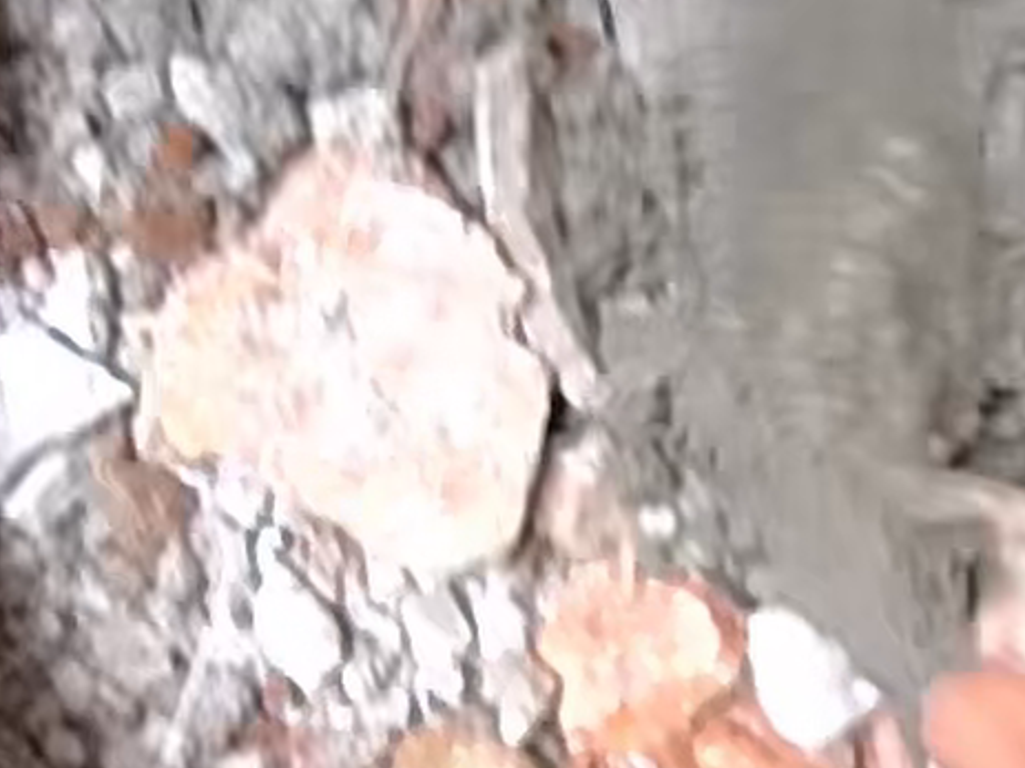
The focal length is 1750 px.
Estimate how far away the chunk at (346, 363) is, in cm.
40.9
